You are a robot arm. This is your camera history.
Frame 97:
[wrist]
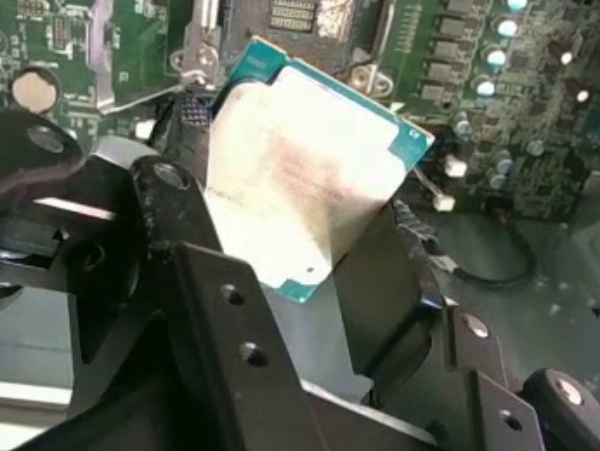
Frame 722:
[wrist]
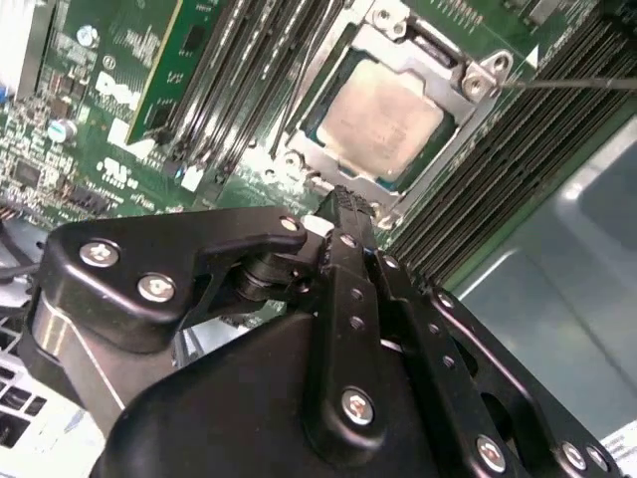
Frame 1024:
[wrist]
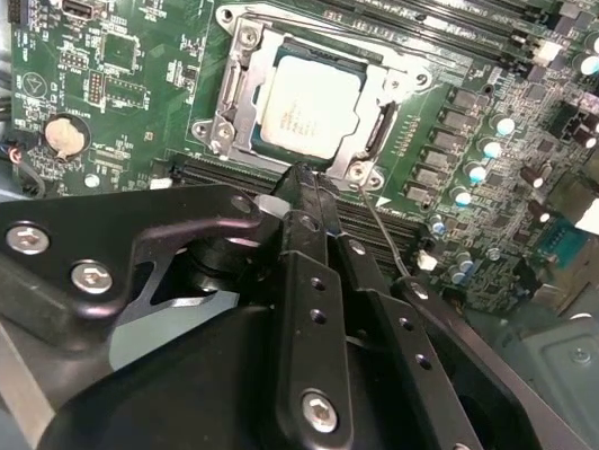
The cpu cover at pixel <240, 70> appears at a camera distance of 0.20 meters.
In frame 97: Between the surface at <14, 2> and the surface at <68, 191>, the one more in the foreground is the surface at <68, 191>.
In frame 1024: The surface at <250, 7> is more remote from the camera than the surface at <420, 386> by 0.11 meters.
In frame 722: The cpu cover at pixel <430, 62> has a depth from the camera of 0.16 meters.
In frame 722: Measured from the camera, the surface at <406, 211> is 0.19 meters away.
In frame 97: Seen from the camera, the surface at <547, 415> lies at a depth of 0.11 meters.
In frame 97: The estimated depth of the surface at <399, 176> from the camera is 0.15 meters.
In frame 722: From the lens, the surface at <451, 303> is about 0.12 meters away.
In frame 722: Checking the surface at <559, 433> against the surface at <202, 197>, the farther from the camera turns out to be the surface at <202, 197>.
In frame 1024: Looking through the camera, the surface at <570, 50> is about 0.20 meters away.
